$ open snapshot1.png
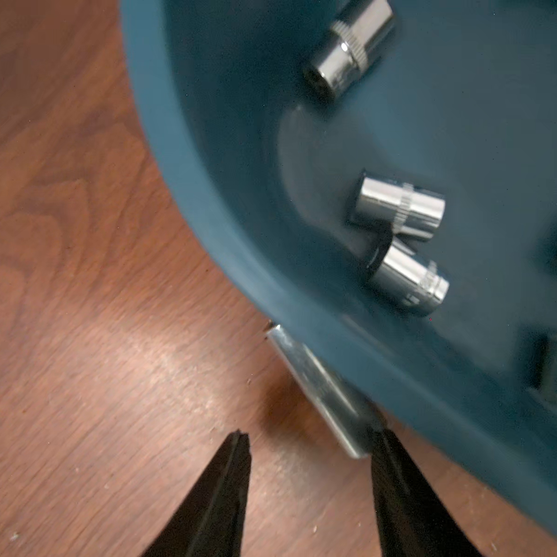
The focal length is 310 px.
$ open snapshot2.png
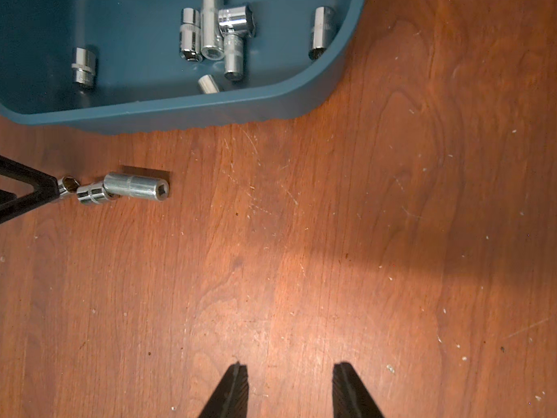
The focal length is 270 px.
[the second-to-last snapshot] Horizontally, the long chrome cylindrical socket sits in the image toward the right.
